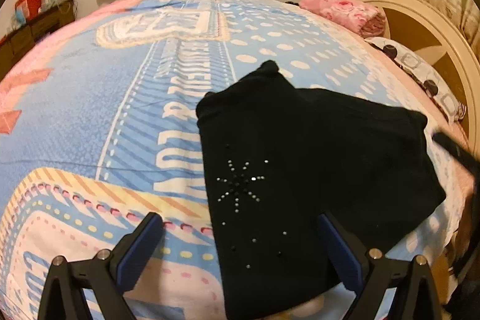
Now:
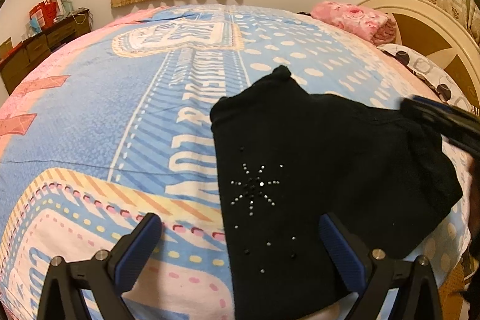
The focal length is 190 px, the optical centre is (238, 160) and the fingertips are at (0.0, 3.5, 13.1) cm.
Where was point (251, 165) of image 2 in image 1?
[237, 162]
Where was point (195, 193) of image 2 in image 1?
[182, 189]
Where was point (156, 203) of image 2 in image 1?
[145, 201]
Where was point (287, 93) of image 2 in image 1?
[275, 90]
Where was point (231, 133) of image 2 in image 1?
[217, 130]
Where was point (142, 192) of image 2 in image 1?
[131, 189]
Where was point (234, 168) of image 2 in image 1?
[220, 164]
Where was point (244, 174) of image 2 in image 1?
[229, 171]
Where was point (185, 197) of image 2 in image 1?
[173, 194]
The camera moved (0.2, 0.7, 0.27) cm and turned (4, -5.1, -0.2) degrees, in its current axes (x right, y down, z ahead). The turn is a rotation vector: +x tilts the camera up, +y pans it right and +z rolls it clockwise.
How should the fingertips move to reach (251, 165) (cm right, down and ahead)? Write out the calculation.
Same point in image 1: (237, 162)
Lens distortion: too large to triangulate
Estimated depth ≈ 11.7 cm
Right of the camera = (x - centre x) * depth / focal length = (251 - 238) * 11.7 / 190 = 0.8 cm
Down from the camera = (y - centre y) * depth / focal length = (165 - 160) * 11.7 / 190 = 0.3 cm
Offset = (right, down, depth) - fingertips = (0.8, 0.3, 11.7) - (0.0, 3.5, 13.1) = (0.8, -3.2, -1.4) cm
If I closed now, would that point be between the fingertips? no
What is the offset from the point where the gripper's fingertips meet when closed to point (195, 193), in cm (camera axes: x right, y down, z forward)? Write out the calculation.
Same point in image 1: (182, 189)
Lens distortion: small
With the camera's turn undone = (182, 189) rotated by (-4, 5.1, 0.2) degrees = (199, 202)
Disparity in y = 202 - 193 = 9 px, too small to triangulate
Estimated depth ≈ 12.6 cm
Right of the camera ≈ -3.0 cm
Down from the camera ≈ 2.3 cm
Offset = (right, down, depth) - fingertips = (-3.0, 2.3, 12.6) - (0.0, 3.5, 13.1) = (-3.0, -1.2, -0.5) cm
If I closed now, would that point be between the fingertips? maybe
